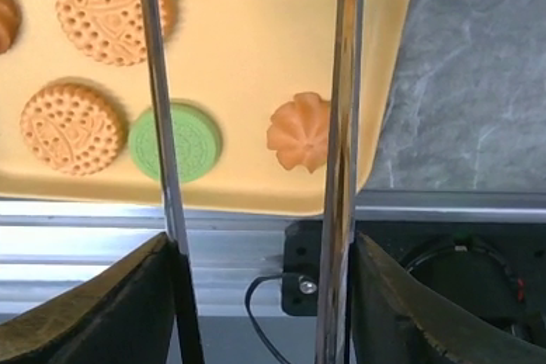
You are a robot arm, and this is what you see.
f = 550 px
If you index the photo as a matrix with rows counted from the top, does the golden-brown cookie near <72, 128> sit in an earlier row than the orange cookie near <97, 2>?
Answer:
no
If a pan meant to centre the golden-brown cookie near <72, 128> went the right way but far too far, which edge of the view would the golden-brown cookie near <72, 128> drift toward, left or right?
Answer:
right
